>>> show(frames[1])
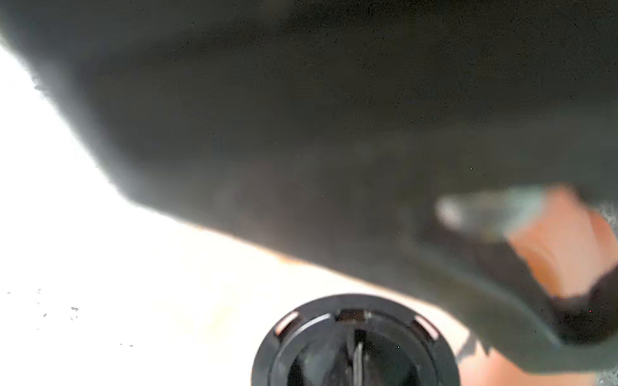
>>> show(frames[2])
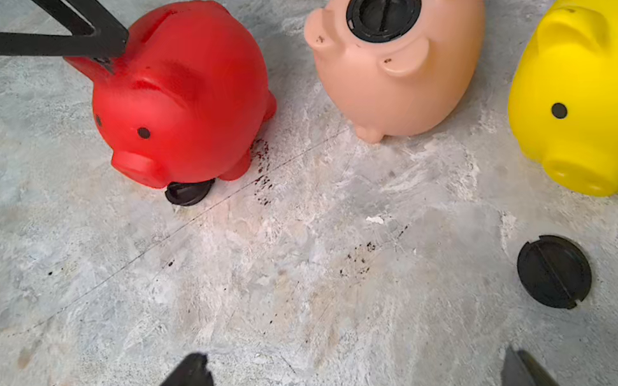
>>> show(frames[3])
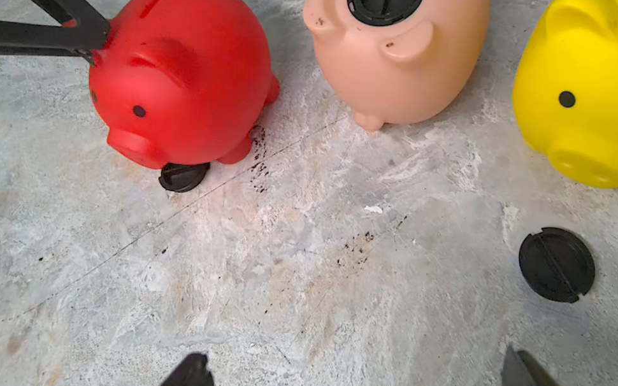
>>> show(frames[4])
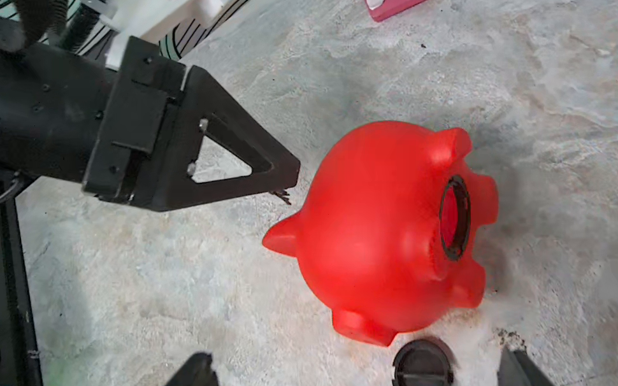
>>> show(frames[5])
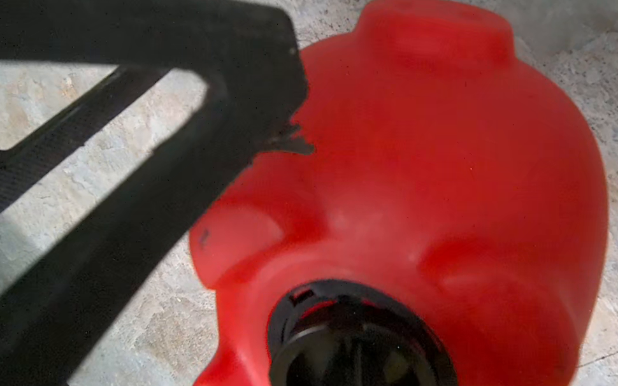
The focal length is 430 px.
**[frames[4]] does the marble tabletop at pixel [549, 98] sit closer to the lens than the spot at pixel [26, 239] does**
Yes.

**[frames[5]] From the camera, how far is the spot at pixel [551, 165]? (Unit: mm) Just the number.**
79

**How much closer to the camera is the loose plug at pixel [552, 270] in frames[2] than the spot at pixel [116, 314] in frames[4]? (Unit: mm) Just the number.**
153

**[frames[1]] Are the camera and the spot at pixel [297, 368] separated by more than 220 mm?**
No.

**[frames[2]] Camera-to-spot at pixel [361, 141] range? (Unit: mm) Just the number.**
312

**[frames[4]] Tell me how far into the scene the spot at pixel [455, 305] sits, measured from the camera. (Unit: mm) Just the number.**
241

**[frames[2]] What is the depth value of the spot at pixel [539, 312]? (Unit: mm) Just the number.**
236

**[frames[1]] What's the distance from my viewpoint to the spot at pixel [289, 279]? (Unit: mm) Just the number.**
91

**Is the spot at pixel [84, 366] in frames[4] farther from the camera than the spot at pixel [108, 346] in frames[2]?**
Yes.

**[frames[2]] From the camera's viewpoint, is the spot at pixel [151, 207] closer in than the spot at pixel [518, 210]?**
No.

